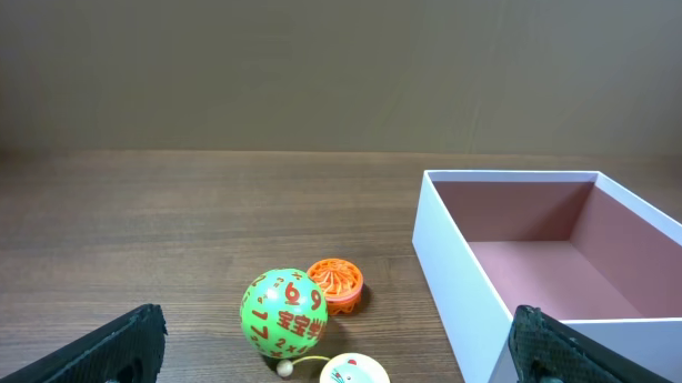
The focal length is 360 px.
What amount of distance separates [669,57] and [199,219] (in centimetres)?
75.9

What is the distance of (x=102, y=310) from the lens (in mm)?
312

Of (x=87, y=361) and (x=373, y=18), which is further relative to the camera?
(x=373, y=18)

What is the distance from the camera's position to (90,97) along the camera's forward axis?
1.883ft

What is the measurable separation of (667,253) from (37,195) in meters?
0.703

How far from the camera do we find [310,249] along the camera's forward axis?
39.8cm

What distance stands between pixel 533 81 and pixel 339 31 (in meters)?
0.328

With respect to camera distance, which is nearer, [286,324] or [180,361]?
[286,324]

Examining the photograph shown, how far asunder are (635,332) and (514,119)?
47.9 cm

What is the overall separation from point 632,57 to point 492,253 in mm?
451

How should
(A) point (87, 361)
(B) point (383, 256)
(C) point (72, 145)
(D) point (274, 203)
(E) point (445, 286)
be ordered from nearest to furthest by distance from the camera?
(A) point (87, 361) < (E) point (445, 286) < (B) point (383, 256) < (D) point (274, 203) < (C) point (72, 145)

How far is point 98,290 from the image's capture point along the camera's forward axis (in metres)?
0.332

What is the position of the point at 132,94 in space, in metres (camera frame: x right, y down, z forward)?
(-0.334, -0.155, 0.576)

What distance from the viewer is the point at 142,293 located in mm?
331

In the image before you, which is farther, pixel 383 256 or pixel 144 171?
pixel 144 171

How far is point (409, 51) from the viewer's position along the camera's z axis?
22.07 inches

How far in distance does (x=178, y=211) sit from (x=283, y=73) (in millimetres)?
267

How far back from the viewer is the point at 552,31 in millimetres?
554

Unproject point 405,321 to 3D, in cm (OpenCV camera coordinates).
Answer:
(5.7, 11.4, 31.4)

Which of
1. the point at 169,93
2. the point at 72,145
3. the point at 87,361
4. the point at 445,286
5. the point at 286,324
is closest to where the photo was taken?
the point at 87,361

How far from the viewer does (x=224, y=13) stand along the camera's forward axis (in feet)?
1.717

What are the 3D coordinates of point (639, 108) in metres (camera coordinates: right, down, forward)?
(0.518, -0.145, 0.622)

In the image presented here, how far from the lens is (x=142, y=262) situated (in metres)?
0.368
